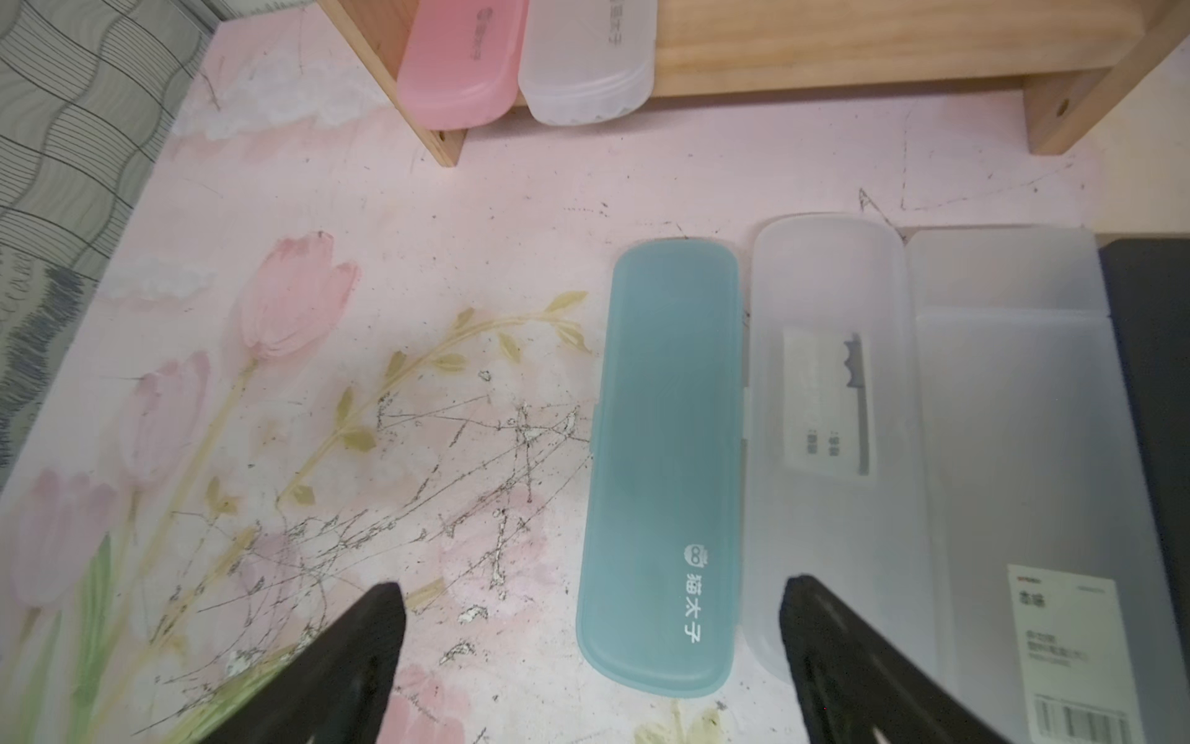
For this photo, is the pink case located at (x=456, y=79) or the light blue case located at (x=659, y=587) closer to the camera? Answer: the light blue case
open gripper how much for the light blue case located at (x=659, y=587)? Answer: 7 cm
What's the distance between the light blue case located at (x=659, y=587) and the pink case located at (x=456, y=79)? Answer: 28 cm
